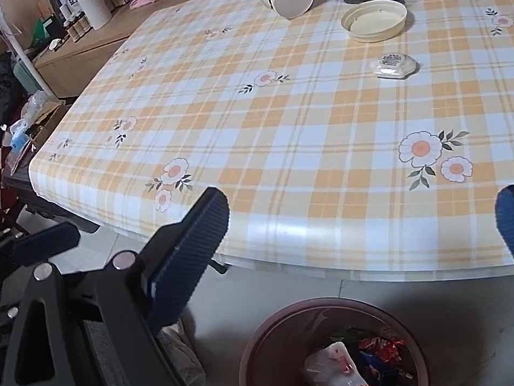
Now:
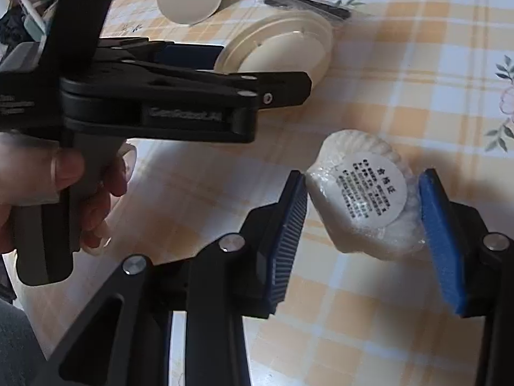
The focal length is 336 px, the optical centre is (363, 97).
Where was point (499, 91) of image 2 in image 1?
[490, 19]
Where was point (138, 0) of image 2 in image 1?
[204, 17]
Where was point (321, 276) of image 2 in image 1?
[450, 80]
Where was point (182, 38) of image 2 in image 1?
[288, 26]
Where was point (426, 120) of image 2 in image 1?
[464, 30]
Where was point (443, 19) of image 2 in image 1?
out of view
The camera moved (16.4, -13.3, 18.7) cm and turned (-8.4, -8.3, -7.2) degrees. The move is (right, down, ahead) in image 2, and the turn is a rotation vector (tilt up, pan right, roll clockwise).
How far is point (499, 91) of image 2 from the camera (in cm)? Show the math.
Same point in image 1: (490, 19)
Lens distortion: too large to triangulate
Depth ≈ 18.2 cm
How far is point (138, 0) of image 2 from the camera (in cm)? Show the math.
Same point in image 1: (204, 17)
Lens distortion: too large to triangulate
Depth ≈ 45.1 cm
